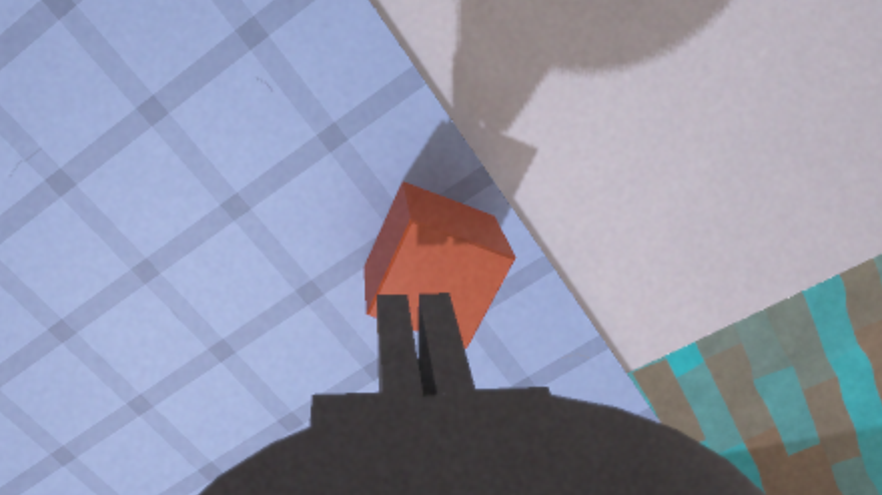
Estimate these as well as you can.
The TCP reaches the block after a tool-frame translation of one centimetre to the right, zero centimetres up and three centimetres forward.
